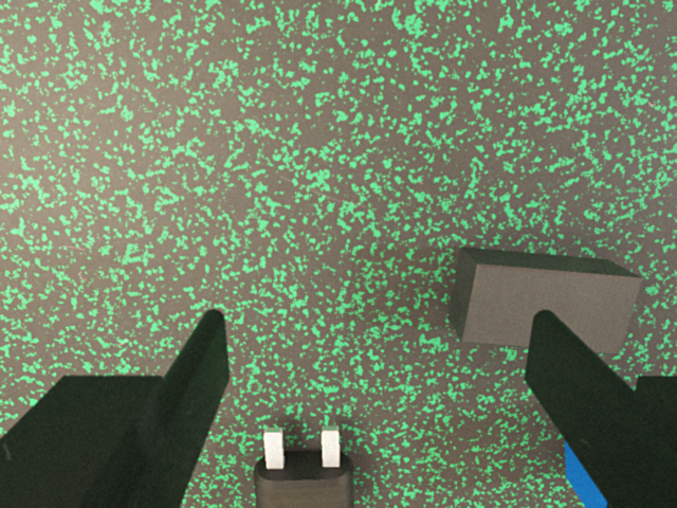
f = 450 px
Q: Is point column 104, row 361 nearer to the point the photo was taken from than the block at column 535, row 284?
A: no
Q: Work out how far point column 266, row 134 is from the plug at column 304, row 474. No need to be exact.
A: Estimated: 13 cm.
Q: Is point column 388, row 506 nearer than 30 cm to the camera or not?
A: yes
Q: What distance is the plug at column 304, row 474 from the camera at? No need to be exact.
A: It's about 17 cm away.
